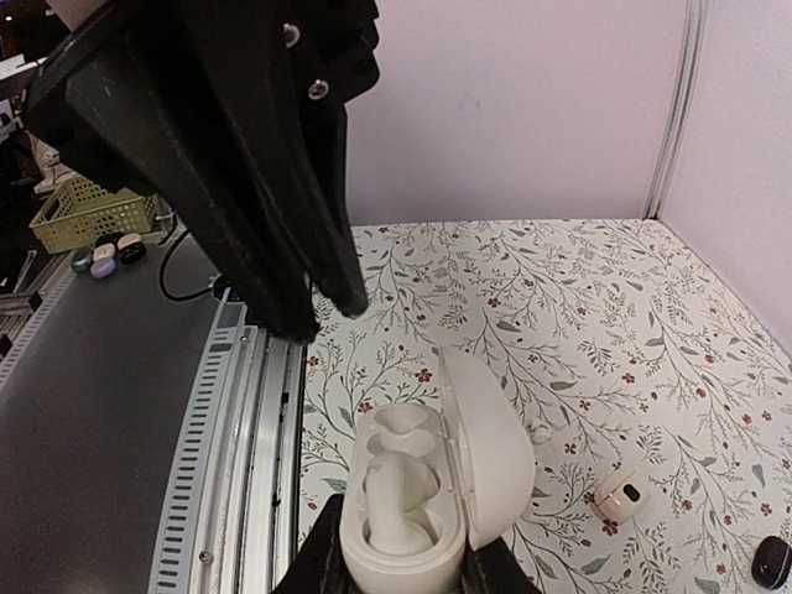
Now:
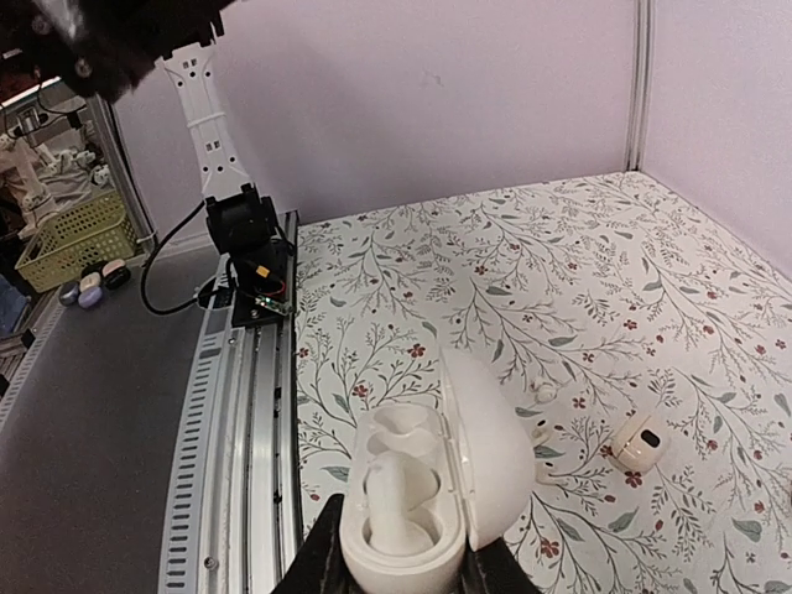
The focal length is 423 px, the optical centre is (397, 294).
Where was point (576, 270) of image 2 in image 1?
[584, 315]
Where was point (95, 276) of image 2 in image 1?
[110, 247]
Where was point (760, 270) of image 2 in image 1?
[759, 339]
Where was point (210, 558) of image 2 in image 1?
[206, 552]
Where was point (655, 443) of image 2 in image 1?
[635, 497]
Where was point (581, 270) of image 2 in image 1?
[589, 316]
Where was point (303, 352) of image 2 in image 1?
[314, 360]
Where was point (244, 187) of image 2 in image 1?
moved
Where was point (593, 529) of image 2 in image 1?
[567, 569]
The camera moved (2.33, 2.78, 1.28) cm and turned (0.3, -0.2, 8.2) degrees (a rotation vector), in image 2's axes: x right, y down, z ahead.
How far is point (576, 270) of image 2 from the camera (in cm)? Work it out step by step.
Same point in image 1: (584, 315)
Lens distortion: too large to triangulate
Estimated depth ≈ 52.9 cm
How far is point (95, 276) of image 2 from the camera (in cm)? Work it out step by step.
Same point in image 1: (110, 247)
Lens distortion: too large to triangulate
Estimated depth ≈ 64.4 cm
